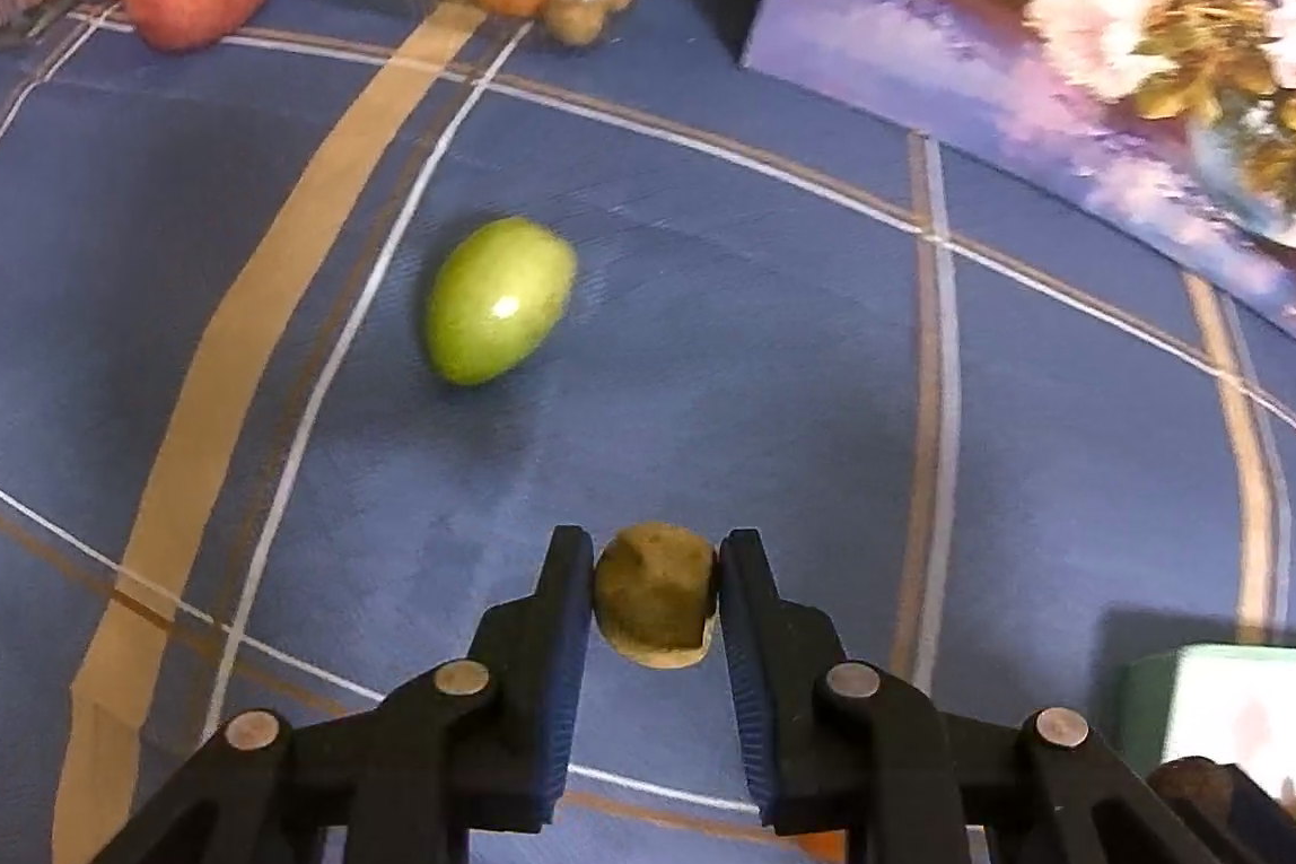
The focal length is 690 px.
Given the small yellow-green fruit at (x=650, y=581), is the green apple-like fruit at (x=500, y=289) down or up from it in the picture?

up

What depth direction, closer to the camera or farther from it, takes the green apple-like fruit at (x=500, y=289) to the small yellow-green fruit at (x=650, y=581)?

closer

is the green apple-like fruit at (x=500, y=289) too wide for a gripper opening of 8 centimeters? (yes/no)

no

